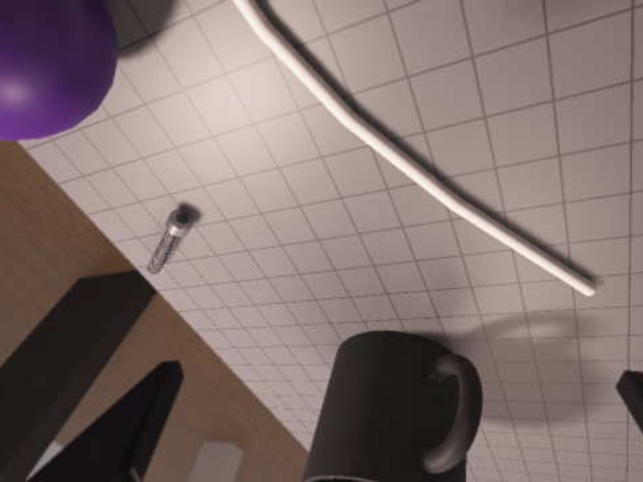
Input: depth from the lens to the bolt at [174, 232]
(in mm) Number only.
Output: 220
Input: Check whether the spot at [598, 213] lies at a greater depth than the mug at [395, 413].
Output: No
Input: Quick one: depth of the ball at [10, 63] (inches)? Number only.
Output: 4.7
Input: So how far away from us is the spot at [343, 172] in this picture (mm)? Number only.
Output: 182
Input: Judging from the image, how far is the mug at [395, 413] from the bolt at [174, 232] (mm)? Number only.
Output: 143
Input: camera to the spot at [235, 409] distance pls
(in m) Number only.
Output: 2.538
